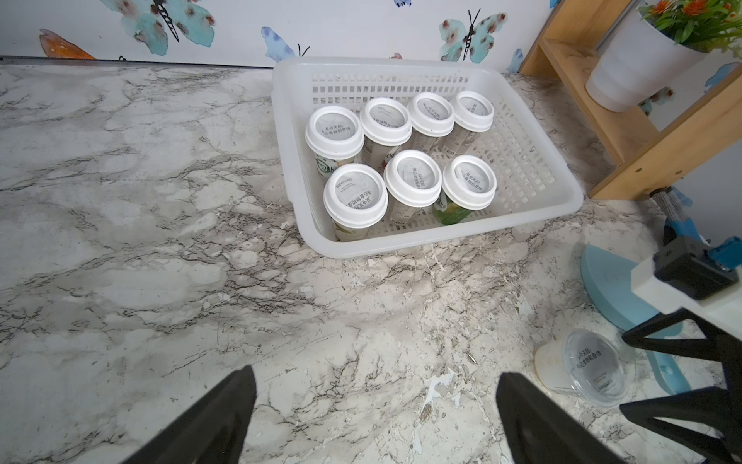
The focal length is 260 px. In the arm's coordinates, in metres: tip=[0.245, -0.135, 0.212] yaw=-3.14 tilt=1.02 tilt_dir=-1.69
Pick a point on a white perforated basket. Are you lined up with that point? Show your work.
White perforated basket: pixel (539, 192)
Where the gripper would land if lowered vertically: (334, 396)
Error right in the image ≈ 0.243 m
Error up in the image ≈ 0.218 m
Image right, in the arm's axes = (cos(yaw), sin(yaw)) = (cos(-3.14), sin(-3.14)) = (-1.000, -0.002)
Image up, in the arm's axes = (-sin(yaw), cos(yaw)) = (0.002, -1.000)
Move = error right · image right + error up · image up = 0.243 · (-1.000, -0.002) + 0.218 · (0.002, -1.000) = (-0.243, -0.218) m
Goal = tip + move = (0.245, -0.135) + (-0.243, -0.218) = (0.002, -0.353) m
Length of the move = √((-0.243)² + (-0.218)²) = 0.326 m
Lined up (within 0.02 m)? 0.326 ≥ 0.02, so no
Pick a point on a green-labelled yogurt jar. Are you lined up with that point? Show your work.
Green-labelled yogurt jar: pixel (470, 182)
Where the gripper would land if lowered vertically: (334, 396)
Error right in the image ≈ 0.139 m
Error up in the image ≈ 0.209 m
Image right, in the arm's axes = (cos(yaw), sin(yaw)) = (cos(-3.14), sin(-3.14)) = (-1.000, -0.002)
Image up, in the arm's axes = (-sin(yaw), cos(yaw)) = (0.002, -1.000)
Move = error right · image right + error up · image up = 0.139 · (-1.000, -0.002) + 0.209 · (0.002, -1.000) = (-0.139, -0.209) m
Goal = tip + move = (0.245, -0.135) + (-0.139, -0.209) = (0.106, -0.344) m
Length of the move = √((-0.139)² + (-0.209)²) = 0.251 m
Lined up (within 0.02 m)? 0.251 ≥ 0.02, so no
